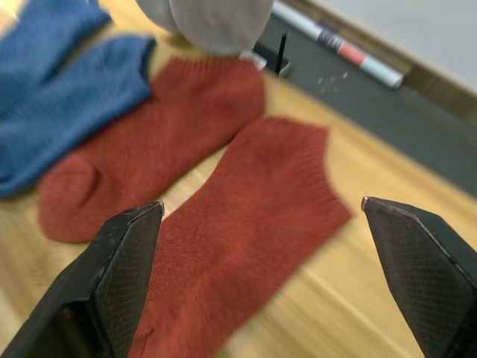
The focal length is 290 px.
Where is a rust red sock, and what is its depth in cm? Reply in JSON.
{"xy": [267, 206], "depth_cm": 19.5}
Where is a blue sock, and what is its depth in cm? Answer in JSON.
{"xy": [103, 85], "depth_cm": 23.6}
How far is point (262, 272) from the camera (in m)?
0.178
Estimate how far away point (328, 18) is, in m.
1.070
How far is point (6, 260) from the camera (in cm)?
18.7
